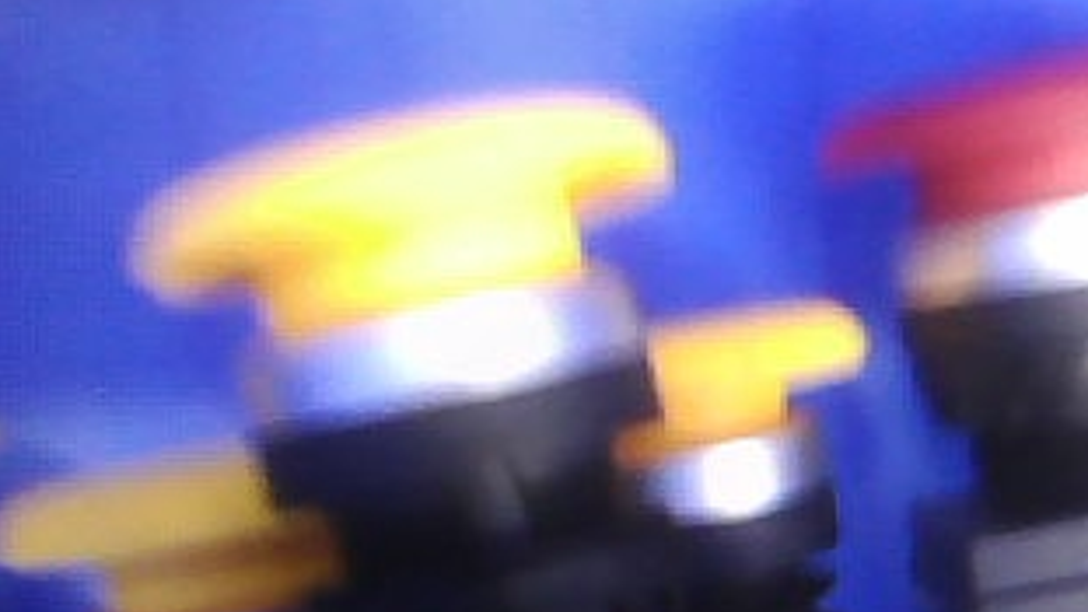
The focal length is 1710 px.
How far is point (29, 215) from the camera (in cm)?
17.0
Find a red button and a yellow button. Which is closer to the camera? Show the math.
Red button: pixel (1079, 124), depth ~ 13.9 cm
Yellow button: pixel (355, 222), depth ~ 11.0 cm
Compare the depths: 11.0 < 13.9
Answer: yellow button
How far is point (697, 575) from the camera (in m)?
0.140
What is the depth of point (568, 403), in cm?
11.3
